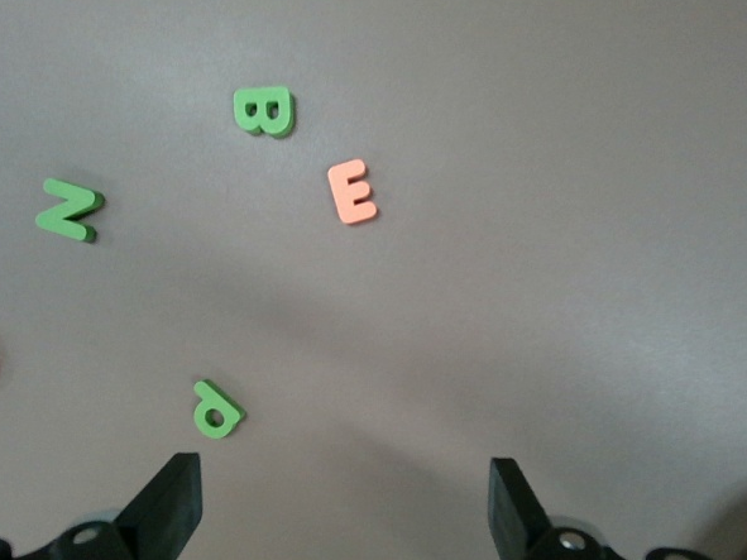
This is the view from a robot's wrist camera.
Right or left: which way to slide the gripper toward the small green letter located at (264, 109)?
left

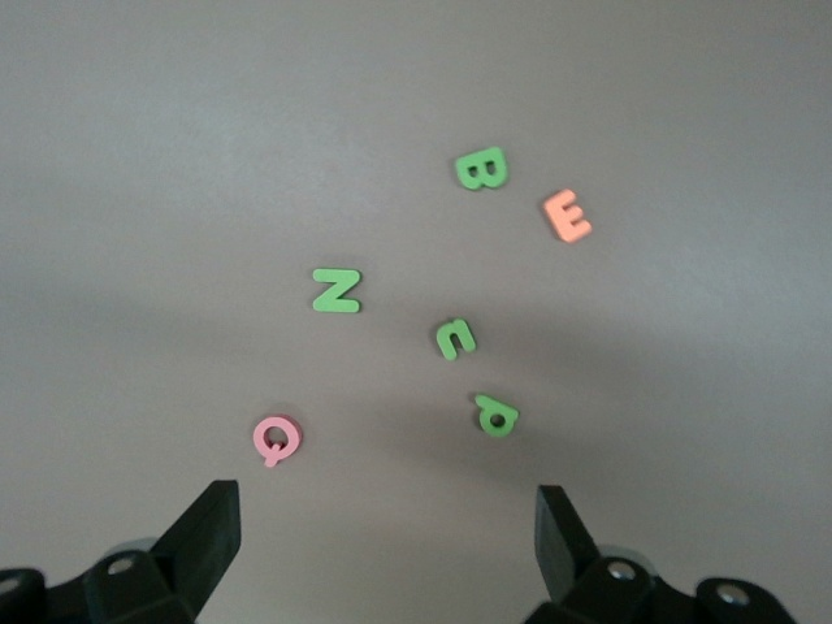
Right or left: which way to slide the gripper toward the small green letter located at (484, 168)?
right

